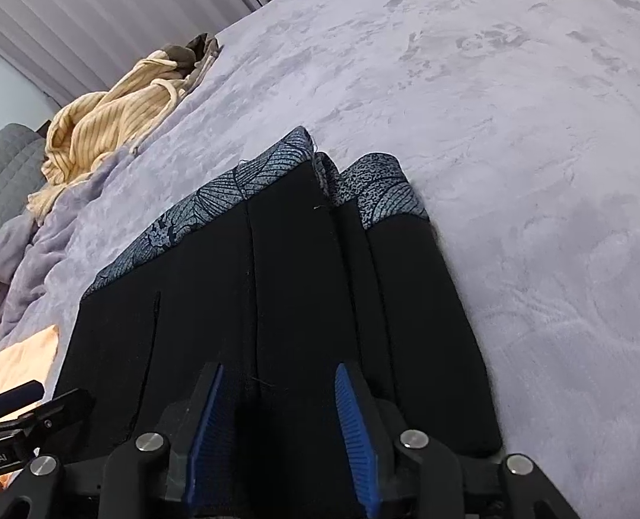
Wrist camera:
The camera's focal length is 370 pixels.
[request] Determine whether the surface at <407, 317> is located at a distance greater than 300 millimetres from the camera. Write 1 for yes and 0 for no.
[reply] 0
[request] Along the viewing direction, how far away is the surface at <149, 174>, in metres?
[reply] around 0.508 metres
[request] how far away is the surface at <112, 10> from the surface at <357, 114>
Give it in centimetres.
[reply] around 194.4 centimetres
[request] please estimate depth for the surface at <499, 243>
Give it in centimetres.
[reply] around 15.9 centimetres
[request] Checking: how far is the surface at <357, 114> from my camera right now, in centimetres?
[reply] around 29.8 centimetres
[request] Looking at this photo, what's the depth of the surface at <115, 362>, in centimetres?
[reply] around 19.6 centimetres
